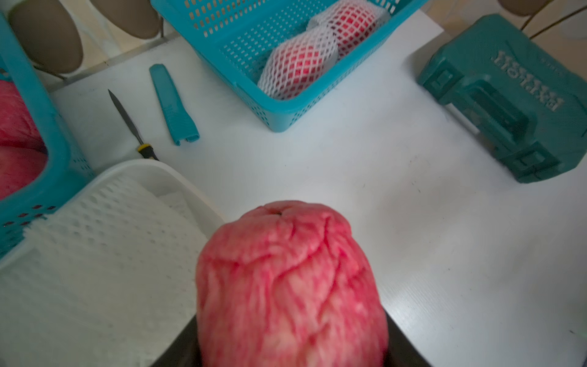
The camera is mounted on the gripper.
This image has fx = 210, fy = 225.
How far off is the surface at column 452, row 142 from whoever took this picture?
a. 33 cm
b. 51 cm
c. 78 cm
a.

Tell me: the knife at column 127, row 121 or the apple at column 292, row 285, which is nearer the camera?
a. the knife
b. the apple
b.

the surface at column 278, row 75 further than 40 cm from cam
a. No
b. Yes
a.

distance from camera to the white tub at column 142, row 164?
a. 20 cm
b. 14 cm
c. 10 cm
d. 29 cm
a.

does the surface at column 518, row 267 sit further than 55 cm away from the lens
a. Yes
b. No
b.

